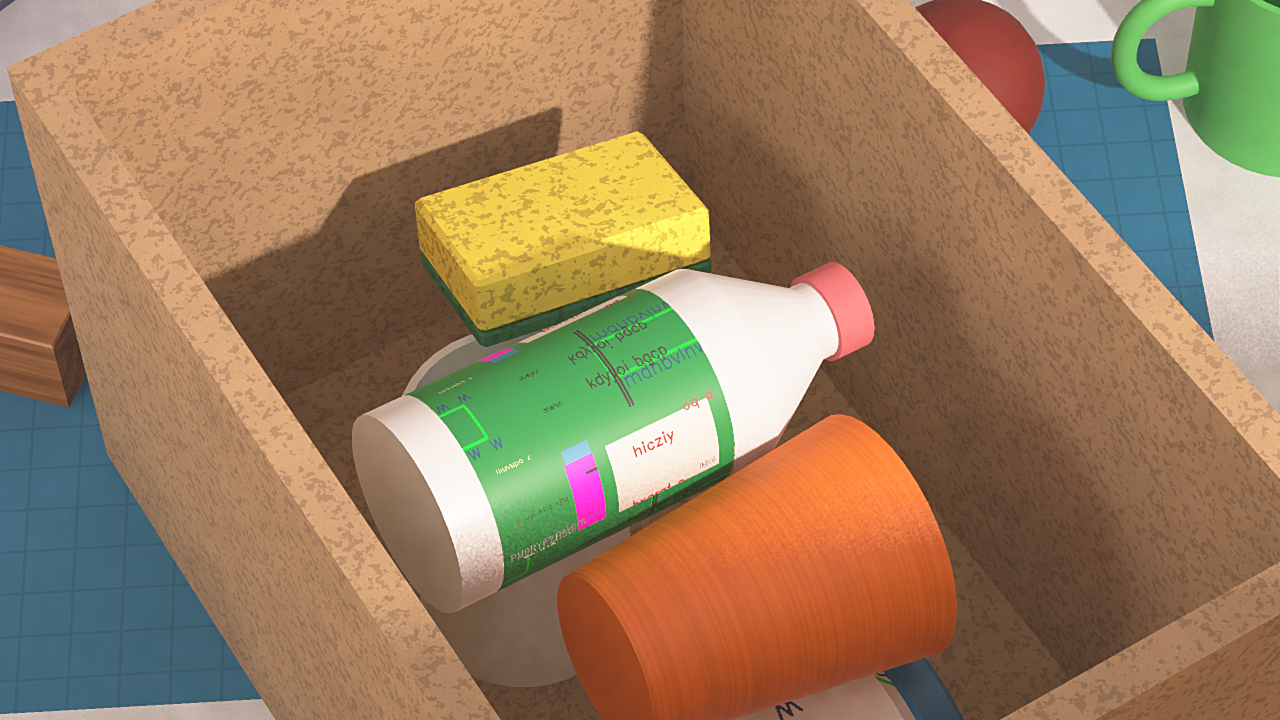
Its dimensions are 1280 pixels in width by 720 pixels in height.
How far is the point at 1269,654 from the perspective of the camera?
962mm

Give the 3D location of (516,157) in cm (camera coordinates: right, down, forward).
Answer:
(-4.6, -7.5, 123.4)

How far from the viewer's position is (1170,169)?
1323 mm

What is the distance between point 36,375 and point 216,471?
0.687 feet

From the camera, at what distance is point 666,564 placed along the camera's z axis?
1022 millimetres

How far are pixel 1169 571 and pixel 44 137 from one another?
1.264ft

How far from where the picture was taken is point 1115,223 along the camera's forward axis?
1307 mm

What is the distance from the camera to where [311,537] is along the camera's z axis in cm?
97.7

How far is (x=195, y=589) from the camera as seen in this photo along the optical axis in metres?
1.210

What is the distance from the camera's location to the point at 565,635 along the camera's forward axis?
41.69 inches

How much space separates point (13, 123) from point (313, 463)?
418mm

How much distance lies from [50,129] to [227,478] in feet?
0.407

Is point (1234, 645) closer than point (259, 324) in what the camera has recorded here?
Yes

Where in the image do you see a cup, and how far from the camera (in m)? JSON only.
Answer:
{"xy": [765, 586], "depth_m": 1.021}

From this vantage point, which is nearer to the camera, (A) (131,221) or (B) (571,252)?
(A) (131,221)

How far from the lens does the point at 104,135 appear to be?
3.613 ft

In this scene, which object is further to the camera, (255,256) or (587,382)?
(255,256)

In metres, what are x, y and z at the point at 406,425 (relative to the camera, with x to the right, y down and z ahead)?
(-0.071, 0.020, 1.023)
